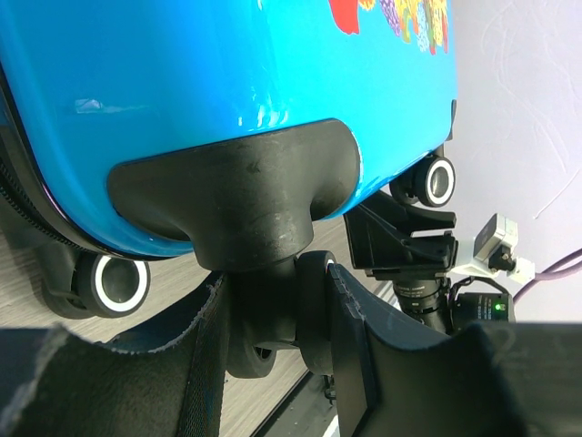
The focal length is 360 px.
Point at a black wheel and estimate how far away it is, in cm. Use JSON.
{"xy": [112, 286], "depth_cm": 24.4}
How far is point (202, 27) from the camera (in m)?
0.10
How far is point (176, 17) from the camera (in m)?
0.09
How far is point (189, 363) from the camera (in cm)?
6.2
